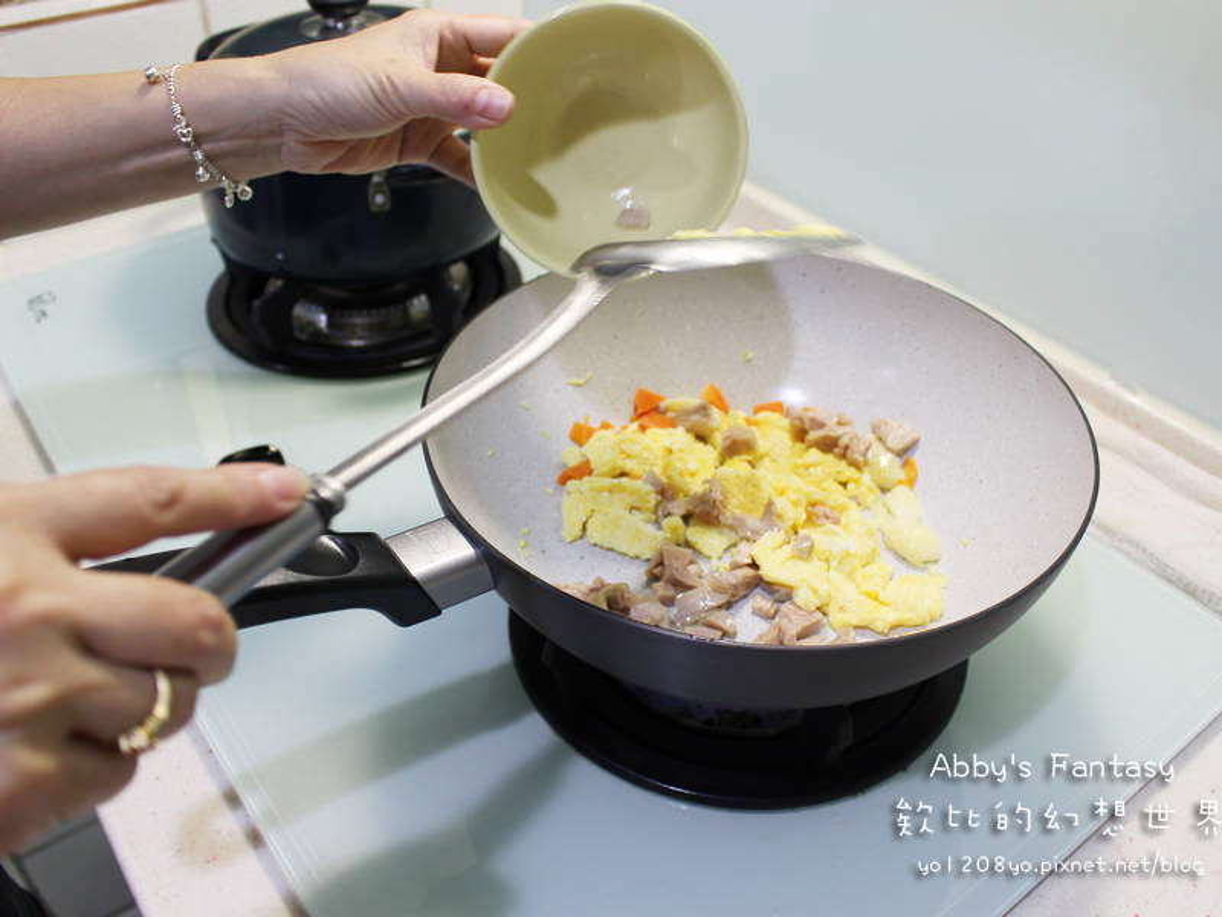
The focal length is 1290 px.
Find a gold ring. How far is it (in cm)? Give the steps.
Position in the image: (153, 719)
Endpoints: (132, 754), (168, 676)
Apparent size = √((168 − 132)² + (754 − 676)²) = 86 px
Physical size ≈ 2.4 cm
Distance from the camera = focal length × physical size / apparent size = 1290 × 2.4 / 86 = 36.0 cm
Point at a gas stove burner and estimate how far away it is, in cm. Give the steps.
Position in the image: (729, 735)
Endpoints: (532, 699), (917, 754)
Apparent size = √((917 − 532)² + (754 − 699)²) = 389 px
Physical size ≈ 16.1 cm
Distance from the camera = focal length × physical size / apparent size = 1290 × 16.1 / 389 = 53.4 cm
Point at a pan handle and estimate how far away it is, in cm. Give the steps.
Position in the image: (359, 576)
Endpoints: (90, 567), (488, 570)
Apparent size = √((488 − 90)² + (570 − 567)²) = 398 px
Physical size ≈ 14.8 cm
Distance from the camera = focal length × physical size / apparent size = 1290 × 14.8 / 398 = 48.0 cm
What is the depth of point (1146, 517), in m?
0.66
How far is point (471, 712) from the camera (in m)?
0.55
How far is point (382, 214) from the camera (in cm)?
66.9
